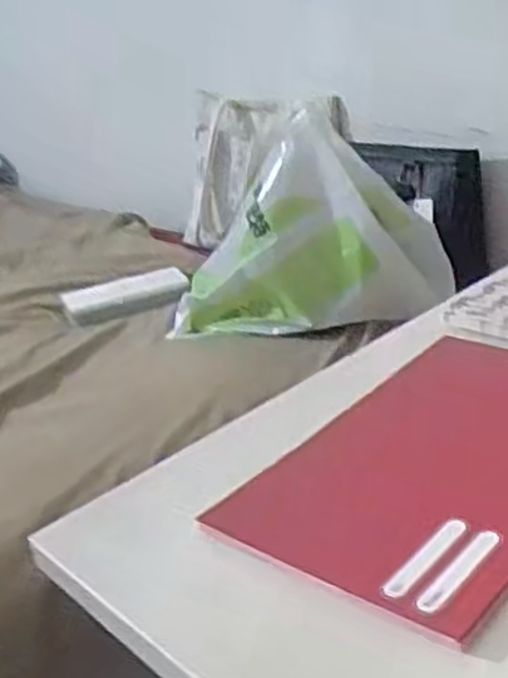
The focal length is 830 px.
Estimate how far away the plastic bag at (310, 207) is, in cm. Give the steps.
Endpoints: (182, 297), (452, 295)
True span: about 30.8 cm
Apparent span = sqrt((452 - 182)^2 + (297 - 295)^2) = 270 px
Depth = focal length * true span / apparent span = 830 * 30.8 / 270 = 94.7 cm
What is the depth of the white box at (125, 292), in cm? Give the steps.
Endpoints: (63, 312), (190, 280)
True span: about 18.2 cm
Apparent span = sqrt((190 - 63)^2 + (312 - 280)^2) = 131 px
Depth = focal length * true span / apparent span = 830 * 18.2 / 131 = 115.3 cm
